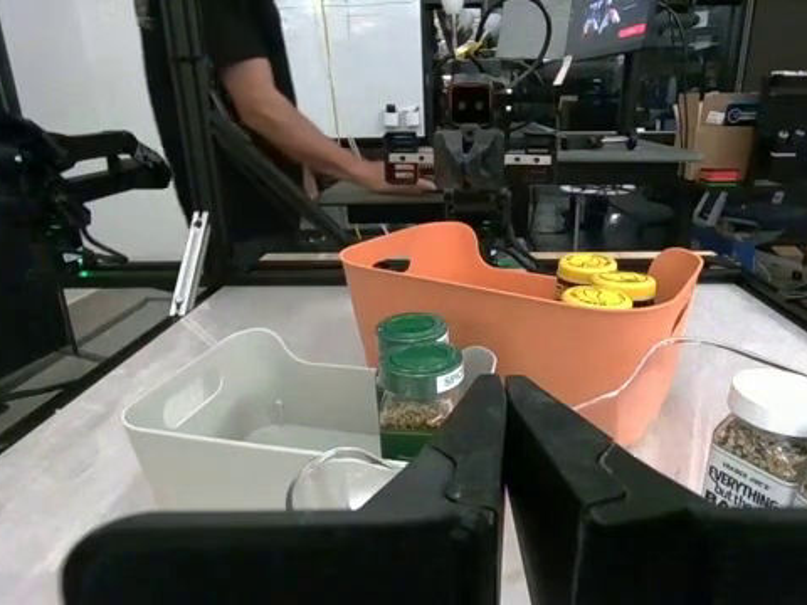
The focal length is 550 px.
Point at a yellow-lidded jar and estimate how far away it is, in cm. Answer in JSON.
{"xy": [634, 284], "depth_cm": 41.7}
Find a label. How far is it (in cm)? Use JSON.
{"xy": [738, 486], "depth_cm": 26.2}
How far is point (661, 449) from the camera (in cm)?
39.8
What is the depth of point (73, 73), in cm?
286.2
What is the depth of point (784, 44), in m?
2.68
